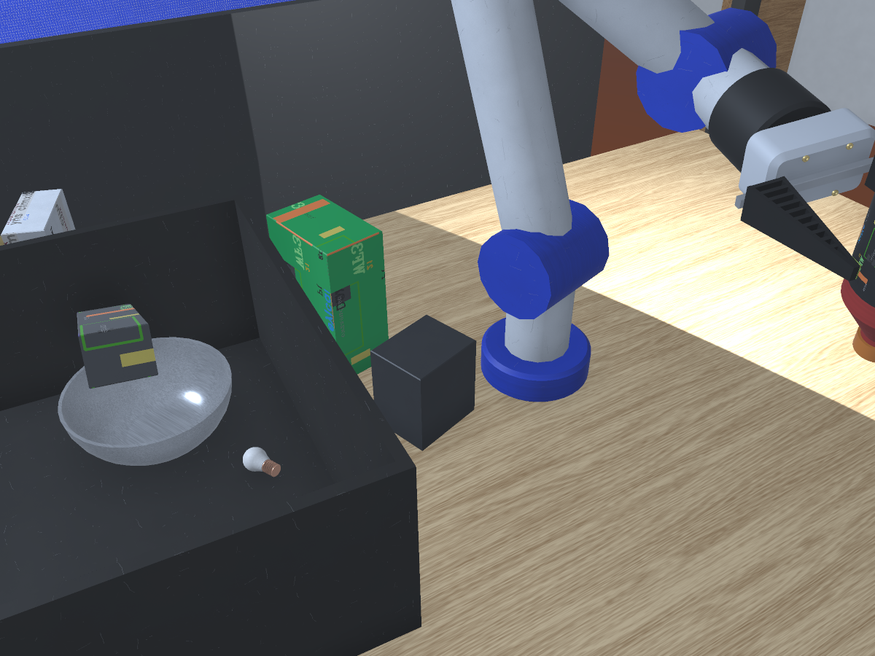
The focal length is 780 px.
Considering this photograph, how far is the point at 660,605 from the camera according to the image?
22.95 inches

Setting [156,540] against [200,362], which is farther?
[200,362]

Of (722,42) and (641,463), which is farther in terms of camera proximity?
(641,463)

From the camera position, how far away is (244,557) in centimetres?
44.3

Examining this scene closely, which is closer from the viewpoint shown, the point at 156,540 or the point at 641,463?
the point at 156,540

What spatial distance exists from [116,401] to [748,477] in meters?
0.586

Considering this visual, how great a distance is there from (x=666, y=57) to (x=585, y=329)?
0.313 metres

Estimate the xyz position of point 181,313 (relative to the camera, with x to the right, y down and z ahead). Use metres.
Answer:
(-0.259, -0.014, 0.787)

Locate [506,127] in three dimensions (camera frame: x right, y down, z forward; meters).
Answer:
(0.057, -0.167, 0.646)

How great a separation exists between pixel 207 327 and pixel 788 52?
284.3 centimetres

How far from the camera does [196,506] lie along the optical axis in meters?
0.659

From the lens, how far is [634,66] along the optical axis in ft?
13.523

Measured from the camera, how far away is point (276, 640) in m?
0.500

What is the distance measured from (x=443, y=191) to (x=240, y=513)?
907 mm

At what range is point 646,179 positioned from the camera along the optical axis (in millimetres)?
1152

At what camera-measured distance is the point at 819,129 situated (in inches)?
21.87

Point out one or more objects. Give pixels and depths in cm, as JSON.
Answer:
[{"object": "box", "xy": [115, 345], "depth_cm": 55.9}]

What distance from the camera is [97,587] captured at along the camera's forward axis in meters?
0.405
